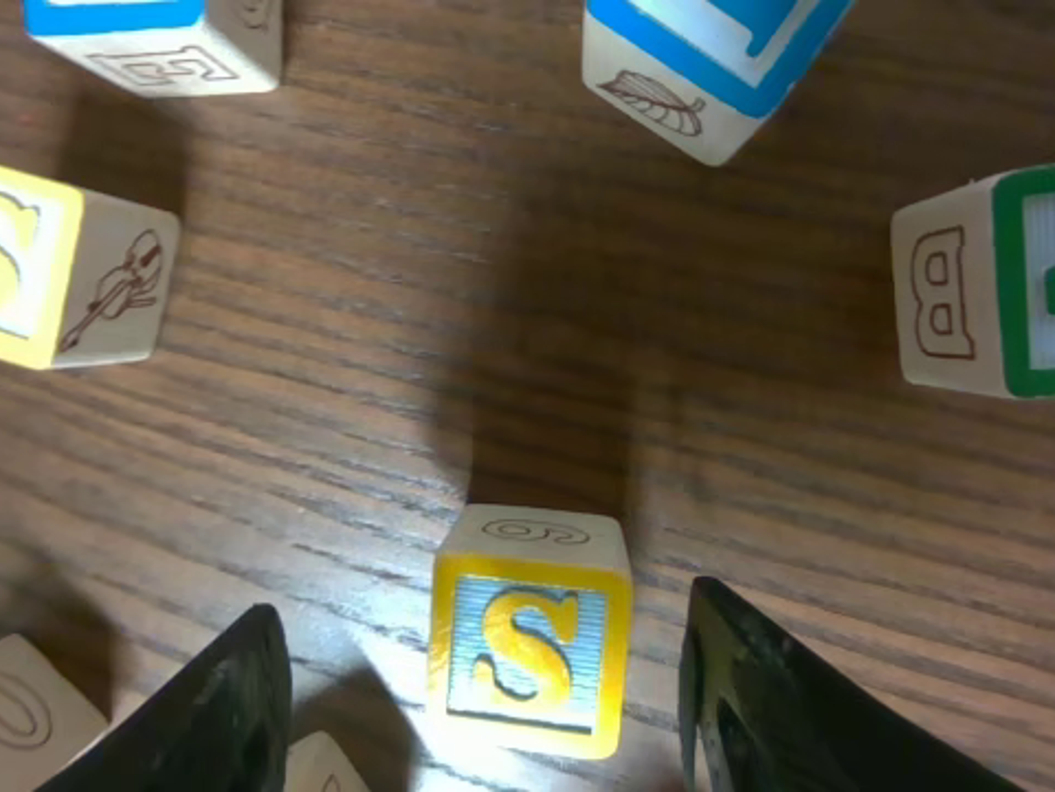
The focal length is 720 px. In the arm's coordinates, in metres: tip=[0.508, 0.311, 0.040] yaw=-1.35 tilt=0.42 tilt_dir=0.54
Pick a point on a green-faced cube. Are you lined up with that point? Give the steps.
Green-faced cube: at (1031, 254)
Spot straight below the gripper: (477, 618)
Offset right in the picture ≈ 0.075 m
Offset up in the picture ≈ 0.054 m
Picture right, in the arm's axes = (cos(yaw), sin(yaw)) = (cos(-1.35), sin(-1.35)) = (0.219, -0.976)
Picture up, in the arm's axes = (-sin(yaw), cos(yaw)) = (0.976, 0.219)
Move = offset right × picture right + offset up × picture up = 0.075 × (0.219, -0.976) + 0.054 × (0.976, 0.219) = (0.069, -0.061) m
Goal = tip + move = (0.508, 0.311) + (0.069, -0.061) = (0.577, 0.250) m
Distance to move = √(0.069² + (-0.061)²) = 0.092 m
Lined up (within 0.02 m)? 0.092 ≥ 0.02, so no
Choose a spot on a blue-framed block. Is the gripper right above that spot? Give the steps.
Blue-framed block: at (783, 75)
Spot straight below the gripper: (477, 618)
Offset right in the picture ≈ 0.041 m
Offset up in the picture ≈ 0.078 m
Picture right, in the arm's axes = (cos(yaw), sin(yaw)) = (cos(-1.35), sin(-1.35)) = (0.219, -0.976)
Picture up, in the arm's axes = (-sin(yaw), cos(yaw)) = (0.976, 0.219)
Move = offset right × picture right + offset up × picture up = 0.041 × (0.219, -0.976) + 0.078 × (0.976, 0.219) = (0.085, -0.023) m
Goal = tip + move = (0.508, 0.311) + (0.085, -0.023) = (0.593, 0.288) m
Distance to move = √(0.085² + (-0.023)²) = 0.088 m
Lined up (within 0.02 m)? 0.088 ≥ 0.02, so no
